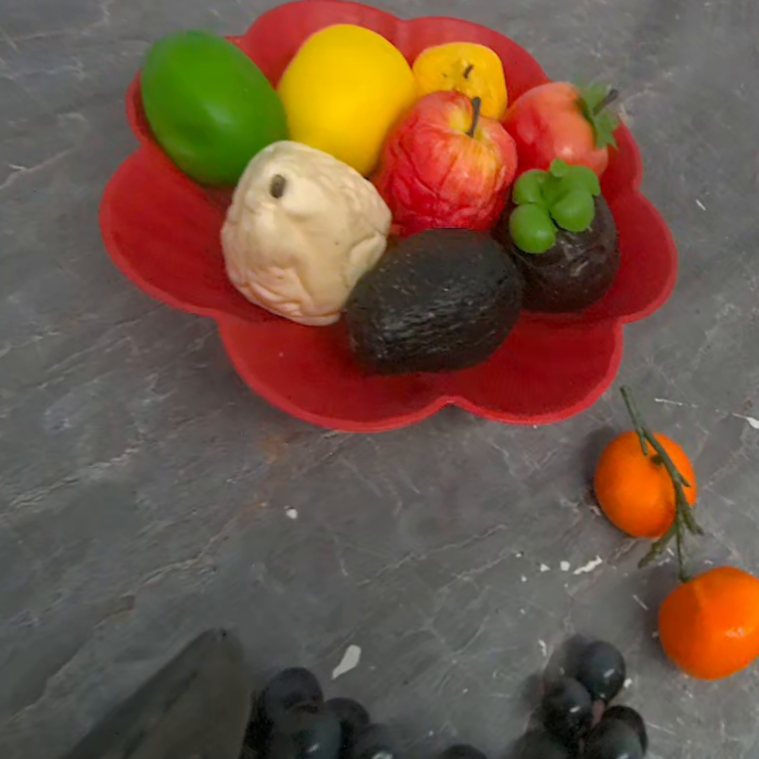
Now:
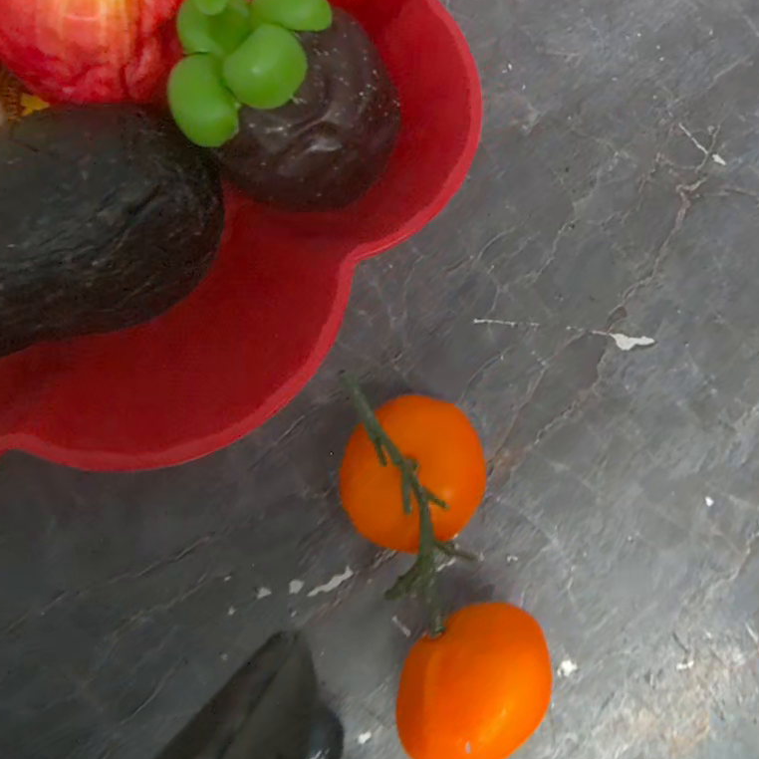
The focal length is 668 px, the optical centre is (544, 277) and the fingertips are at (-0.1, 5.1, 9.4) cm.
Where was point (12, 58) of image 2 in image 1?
[410, 202]
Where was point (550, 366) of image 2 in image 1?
[710, 433]
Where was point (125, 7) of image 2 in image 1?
[493, 174]
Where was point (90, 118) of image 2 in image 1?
[460, 234]
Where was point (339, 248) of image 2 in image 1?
[606, 319]
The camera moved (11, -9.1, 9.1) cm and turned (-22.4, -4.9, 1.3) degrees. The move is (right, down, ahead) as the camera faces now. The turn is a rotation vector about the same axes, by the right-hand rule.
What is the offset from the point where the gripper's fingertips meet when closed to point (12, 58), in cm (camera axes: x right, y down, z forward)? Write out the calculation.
In image 1: (410, 202)
Lens distortion: small
Corrected for the turn = (410, 202) rotated by (22.4, 4.9, -1.3) degrees = (451, -84)
Disparity in x = 451 - 12 = 439 px
Pixels from centre = 451 - 544 = -93 px
Depth = (focal length * move right - pixels from centre * move ahead) / disparity = (668 * 11 - (-93) * 9.1) / 439 = (7348 - (-846.3)) / 439 = 8194.3 / 439 = 18.7 cm
Right of the camera ≈ -14.9 cm
Down from the camera ≈ -5.8 cm
Offset = (right, down, depth) - fingertips = (-14.9, -5.8, 18.7) - (-0.1, 5.1, 9.4) = (-14.8, -10.9, 9.3) cm
Is that point where the fingertips would close? no
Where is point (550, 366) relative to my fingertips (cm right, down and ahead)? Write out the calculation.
In image 1: (710, 433)
Lens distortion: small
Corrected for the turn = (710, 433) rotated by (22.4, 4.9, -1.3) degrees = (771, 164)
Disparity in x = 771 - 550 = 221 px
Pixels from centre = 771 - 544 = 227 px
Depth = (focal length * move right - pixels from centre * move ahead) / disparity = (668 * 11 - 227 * 9.1) / 221 = (7348 - 2065.7) / 221 = 5282.3 / 221 = 23.9 cm
Right of the camera ≈ 0.2 cm
Down from the camera ≈ 2.9 cm
Offset = (right, down, depth) - fingertips = (0.2, 2.9, 23.9) - (-0.1, 5.1, 9.4) = (0.3, -2.2, 14.5) cm
Is that point where the fingertips would close? no
